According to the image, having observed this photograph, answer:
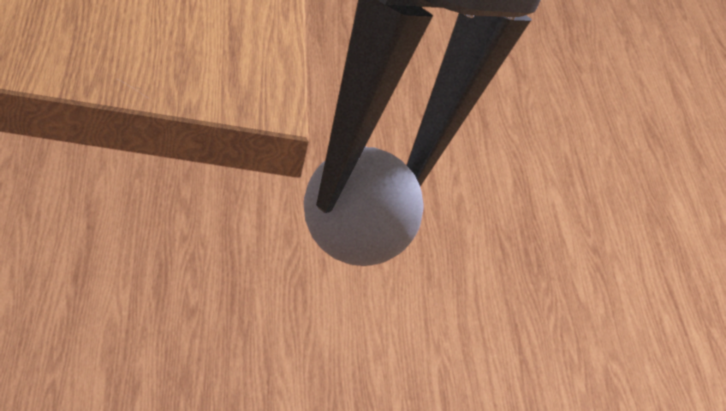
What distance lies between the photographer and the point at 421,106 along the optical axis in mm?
2767

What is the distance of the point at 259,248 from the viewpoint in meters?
2.329

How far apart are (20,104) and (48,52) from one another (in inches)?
2.33

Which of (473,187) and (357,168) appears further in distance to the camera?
(473,187)

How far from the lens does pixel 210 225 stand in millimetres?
2351

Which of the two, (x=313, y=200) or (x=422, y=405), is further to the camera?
(x=422, y=405)

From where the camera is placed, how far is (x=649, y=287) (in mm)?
2447

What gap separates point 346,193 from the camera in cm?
81.0

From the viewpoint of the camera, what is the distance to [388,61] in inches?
30.09

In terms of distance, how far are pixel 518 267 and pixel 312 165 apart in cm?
34.2

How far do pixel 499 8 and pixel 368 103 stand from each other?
0.234 ft

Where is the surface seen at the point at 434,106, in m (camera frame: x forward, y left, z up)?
(0.842, -0.034, 0.047)

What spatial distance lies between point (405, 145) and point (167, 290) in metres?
0.575

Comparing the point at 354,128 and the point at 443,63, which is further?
the point at 443,63

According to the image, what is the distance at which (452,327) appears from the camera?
226.4cm

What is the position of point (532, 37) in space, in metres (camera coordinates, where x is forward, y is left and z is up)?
(3.074, -0.295, 0.294)

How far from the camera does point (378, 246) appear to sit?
81.6cm

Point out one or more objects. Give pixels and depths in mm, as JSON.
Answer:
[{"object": "ball", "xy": [367, 211], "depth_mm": 808}]
